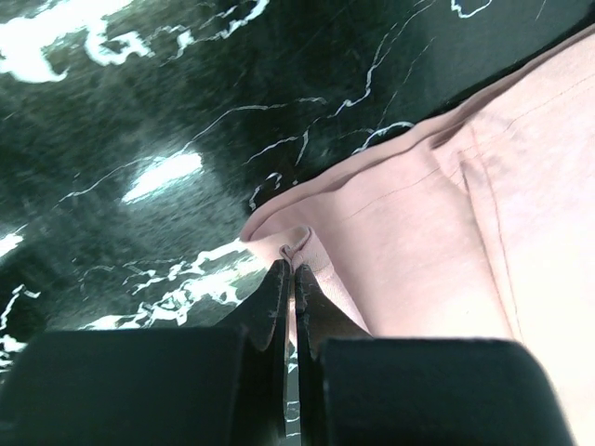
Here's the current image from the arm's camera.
The photo places the spot at <140, 272> at a depth of 197 millimetres.
The spot at <73, 137> has a depth from the camera of 155 millimetres.
The estimated depth of the spot at <58, 193> from the camera is 167 millimetres.
The depth at the spot at <78, 232> is 178 millimetres.
The distance of the spot at <140, 272> from the spot at <85, 195> is about 50 millimetres.
